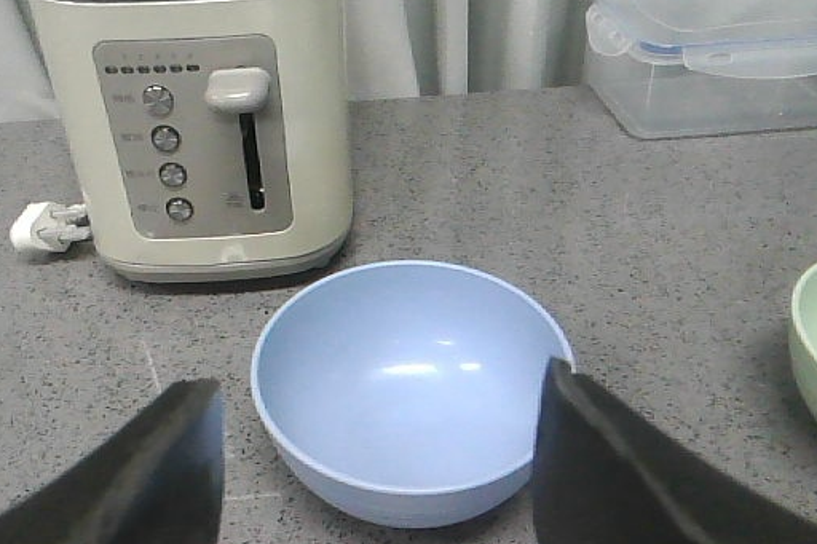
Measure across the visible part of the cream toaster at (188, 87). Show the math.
Actual size ≈ 13.9 cm
Edges: (57, 93), (343, 80)
Apparent size = √((343 - 57)² + (93 - 80)²) = 286 px
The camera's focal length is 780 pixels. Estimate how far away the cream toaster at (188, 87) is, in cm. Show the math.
Depth = focal length × actual size / apparent size = 780 × 13.9 / 286 = 37.9 cm
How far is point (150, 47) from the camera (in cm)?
35.6
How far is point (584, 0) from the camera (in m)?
0.655
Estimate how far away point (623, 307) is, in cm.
43.2
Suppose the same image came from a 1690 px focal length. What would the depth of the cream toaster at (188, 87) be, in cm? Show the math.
Depth = focal length × actual size / apparent size = 1690 × 13.9 / 286 = 82.1 cm
